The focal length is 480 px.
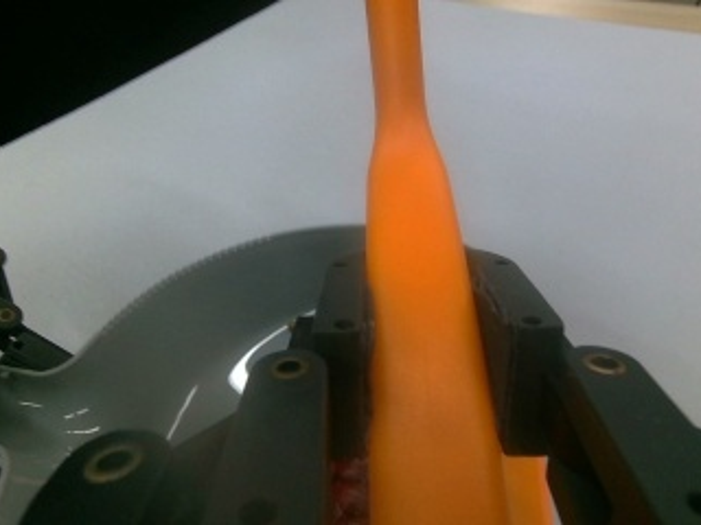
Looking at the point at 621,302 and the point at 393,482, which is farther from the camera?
the point at 621,302

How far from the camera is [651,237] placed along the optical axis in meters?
0.20

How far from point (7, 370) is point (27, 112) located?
596mm

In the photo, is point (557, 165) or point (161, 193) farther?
point (161, 193)

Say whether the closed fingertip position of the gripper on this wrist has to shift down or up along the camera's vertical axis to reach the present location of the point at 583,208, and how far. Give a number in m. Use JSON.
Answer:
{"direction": "up", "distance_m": 0.031}

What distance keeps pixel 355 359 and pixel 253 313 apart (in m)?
0.12

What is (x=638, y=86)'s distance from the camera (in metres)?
0.27

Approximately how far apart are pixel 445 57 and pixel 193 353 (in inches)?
10.65

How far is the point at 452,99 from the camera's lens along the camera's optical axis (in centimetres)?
29.9

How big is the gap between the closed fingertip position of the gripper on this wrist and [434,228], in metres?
0.01

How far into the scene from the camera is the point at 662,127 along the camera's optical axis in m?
0.24

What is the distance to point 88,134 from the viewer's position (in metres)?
0.35

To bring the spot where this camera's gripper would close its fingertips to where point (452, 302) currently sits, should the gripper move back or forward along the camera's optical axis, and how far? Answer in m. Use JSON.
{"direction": "back", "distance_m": 0.019}

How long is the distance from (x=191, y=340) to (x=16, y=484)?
65mm

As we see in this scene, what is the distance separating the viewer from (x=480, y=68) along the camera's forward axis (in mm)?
320

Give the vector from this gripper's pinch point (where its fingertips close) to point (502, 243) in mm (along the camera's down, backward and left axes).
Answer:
(-15, -97, -53)

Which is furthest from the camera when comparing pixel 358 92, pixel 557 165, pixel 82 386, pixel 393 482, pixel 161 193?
pixel 358 92

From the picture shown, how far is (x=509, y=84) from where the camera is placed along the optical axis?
0.30 metres

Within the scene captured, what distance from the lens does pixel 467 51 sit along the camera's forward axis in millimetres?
339

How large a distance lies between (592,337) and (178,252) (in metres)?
0.19

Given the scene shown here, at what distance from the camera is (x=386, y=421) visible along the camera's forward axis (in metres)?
0.08

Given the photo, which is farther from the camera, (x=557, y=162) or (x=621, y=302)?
(x=557, y=162)

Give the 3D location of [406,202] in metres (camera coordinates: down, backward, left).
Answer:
(-0.016, -0.123, -0.015)

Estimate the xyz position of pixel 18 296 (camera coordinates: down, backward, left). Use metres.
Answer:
(0.017, -0.242, 0.164)

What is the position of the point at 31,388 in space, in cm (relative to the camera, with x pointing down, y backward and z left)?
(4.1, -16.1, 10.5)

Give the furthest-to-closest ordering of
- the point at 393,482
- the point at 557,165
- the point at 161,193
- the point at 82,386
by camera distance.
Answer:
the point at 161,193
the point at 557,165
the point at 82,386
the point at 393,482
